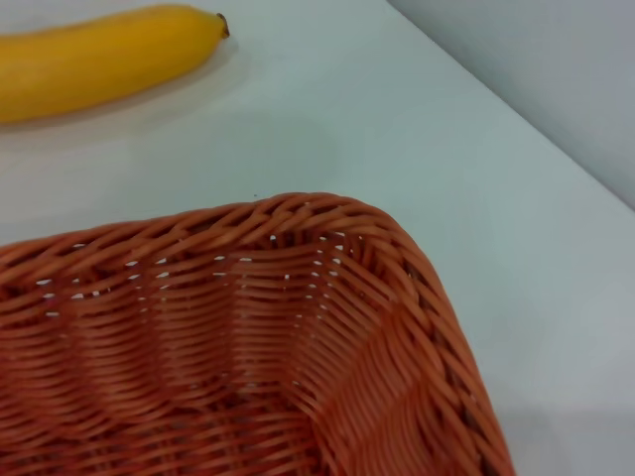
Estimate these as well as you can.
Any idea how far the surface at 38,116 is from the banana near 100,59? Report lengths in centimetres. 3.9 centimetres
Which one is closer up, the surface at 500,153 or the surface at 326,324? The surface at 326,324
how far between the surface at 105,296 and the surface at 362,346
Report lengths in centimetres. 8.5 centimetres
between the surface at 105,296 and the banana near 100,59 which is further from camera The banana near 100,59
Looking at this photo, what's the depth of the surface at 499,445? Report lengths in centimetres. 16.3 centimetres
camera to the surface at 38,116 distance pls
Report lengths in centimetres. 27.9 centimetres
